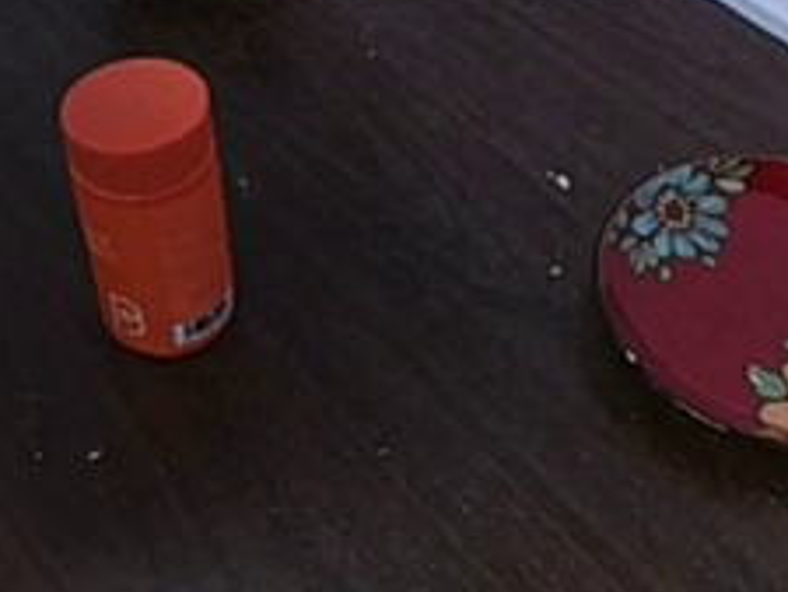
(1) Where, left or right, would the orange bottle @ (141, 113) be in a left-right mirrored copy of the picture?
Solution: Right
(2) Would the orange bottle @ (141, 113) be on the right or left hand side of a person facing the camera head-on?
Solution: Right
